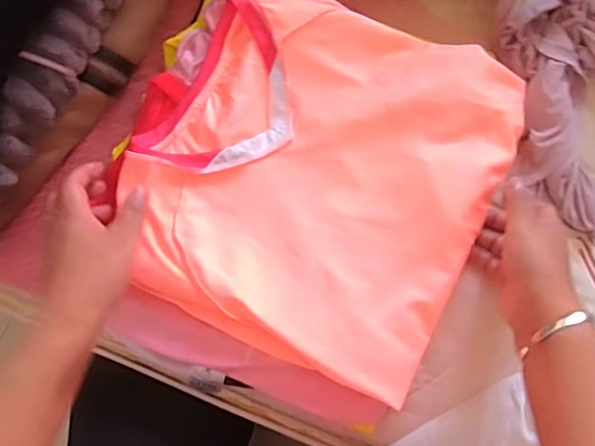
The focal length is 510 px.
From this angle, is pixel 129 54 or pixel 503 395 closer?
pixel 503 395

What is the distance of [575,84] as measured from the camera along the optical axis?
1.651 feet

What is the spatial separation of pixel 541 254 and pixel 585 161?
18.7cm

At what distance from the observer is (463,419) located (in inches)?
18.51

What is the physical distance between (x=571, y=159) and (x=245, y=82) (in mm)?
326

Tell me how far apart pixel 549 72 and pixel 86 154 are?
1.577 ft

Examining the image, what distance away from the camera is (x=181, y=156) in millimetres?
485

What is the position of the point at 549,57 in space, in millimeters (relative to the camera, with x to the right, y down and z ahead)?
(251, -165, 491)

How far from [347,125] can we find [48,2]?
10.94 inches

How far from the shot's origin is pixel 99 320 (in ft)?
1.264

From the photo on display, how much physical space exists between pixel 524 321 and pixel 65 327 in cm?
33.3

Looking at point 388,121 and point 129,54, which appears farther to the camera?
point 129,54

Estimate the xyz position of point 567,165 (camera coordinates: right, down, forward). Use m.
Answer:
(0.263, -0.056, 0.486)

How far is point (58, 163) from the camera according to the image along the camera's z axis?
0.534 meters

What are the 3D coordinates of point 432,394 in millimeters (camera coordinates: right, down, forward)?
(126, 157, 481)

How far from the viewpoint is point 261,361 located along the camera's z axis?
0.464 meters

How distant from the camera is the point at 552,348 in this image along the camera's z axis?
1.150 ft

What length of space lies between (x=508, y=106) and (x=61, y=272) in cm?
40.7

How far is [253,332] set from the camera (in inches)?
17.95

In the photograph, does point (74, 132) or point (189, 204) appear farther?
point (74, 132)

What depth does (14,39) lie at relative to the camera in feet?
1.358
